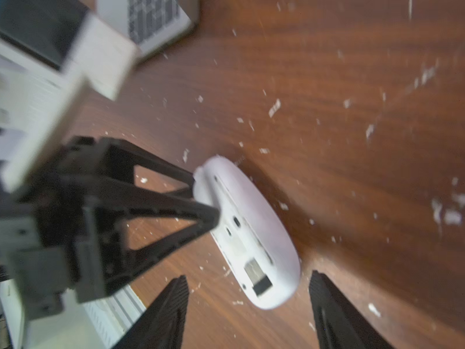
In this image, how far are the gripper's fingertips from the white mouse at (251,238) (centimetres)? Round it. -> 4 cm
